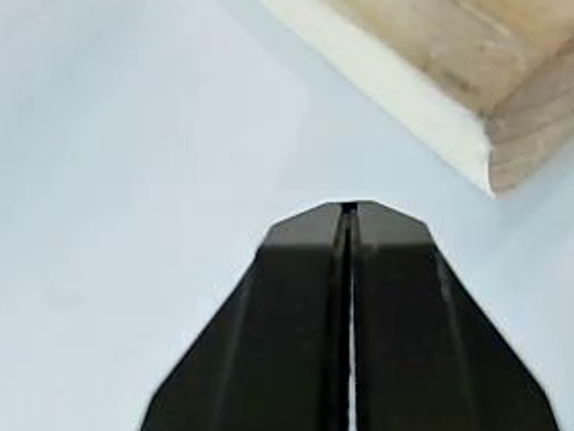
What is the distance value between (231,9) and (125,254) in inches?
3.10

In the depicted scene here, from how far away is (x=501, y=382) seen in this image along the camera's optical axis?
0.061 metres

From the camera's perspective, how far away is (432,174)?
0.129 metres

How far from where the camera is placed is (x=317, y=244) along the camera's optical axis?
8.1 cm

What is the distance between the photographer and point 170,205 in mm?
159

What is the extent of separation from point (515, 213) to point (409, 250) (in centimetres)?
5.1

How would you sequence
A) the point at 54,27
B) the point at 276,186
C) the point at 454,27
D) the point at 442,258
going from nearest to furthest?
1. the point at 442,258
2. the point at 454,27
3. the point at 276,186
4. the point at 54,27

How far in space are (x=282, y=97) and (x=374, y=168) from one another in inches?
1.41

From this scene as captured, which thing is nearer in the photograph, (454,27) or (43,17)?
(454,27)

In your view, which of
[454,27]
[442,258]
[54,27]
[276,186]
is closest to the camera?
[442,258]

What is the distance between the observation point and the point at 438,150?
0.412 ft

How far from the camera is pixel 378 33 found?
0.119m

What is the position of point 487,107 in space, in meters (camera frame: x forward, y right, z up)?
(0.102, 0.034, 0.018)

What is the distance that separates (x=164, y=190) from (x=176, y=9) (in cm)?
6.7

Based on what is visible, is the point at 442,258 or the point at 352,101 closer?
the point at 442,258

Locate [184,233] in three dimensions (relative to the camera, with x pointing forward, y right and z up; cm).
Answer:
(15.4, -2.5, -0.4)

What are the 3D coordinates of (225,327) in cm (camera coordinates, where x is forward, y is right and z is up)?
(6.9, -0.6, -1.2)

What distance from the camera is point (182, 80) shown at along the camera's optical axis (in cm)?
17.7

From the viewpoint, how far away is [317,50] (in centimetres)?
15.9

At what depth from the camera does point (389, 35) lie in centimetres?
11.7

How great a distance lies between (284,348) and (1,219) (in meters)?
0.145

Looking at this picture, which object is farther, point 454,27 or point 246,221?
point 246,221

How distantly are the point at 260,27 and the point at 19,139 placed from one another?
0.084 m
